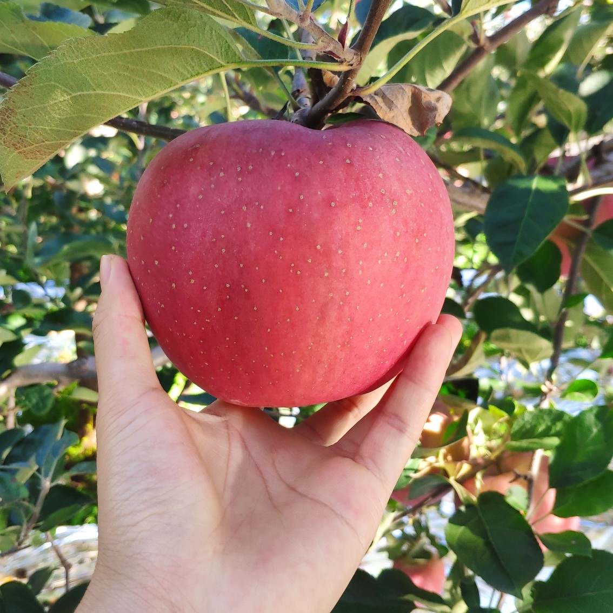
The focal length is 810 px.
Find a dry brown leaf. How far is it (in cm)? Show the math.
Position in the image: (410, 106)
Endpoints: (361, 99), (448, 111)
Size in the image = √((448 − 361)² + (111 − 99)²) = 88 px
True size ≈ 3.2 cm
Depth = focal length × true size ÷ size in the image = 810 × 3.2 ÷ 88 = 29.5 cm
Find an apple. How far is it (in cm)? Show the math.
Position in the image: (289, 257)
Endpoints: (130, 269), (453, 245)
Size in the image = √((453 − 130)² + (269 − 245)²) = 324 px
True size ≈ 11.1 cm
Depth = focal length × true size ÷ size in the image = 810 × 11.1 ÷ 324 = 27.8 cm
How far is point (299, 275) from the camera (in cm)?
26.9
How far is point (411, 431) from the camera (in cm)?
34.0
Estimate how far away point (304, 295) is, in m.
0.27
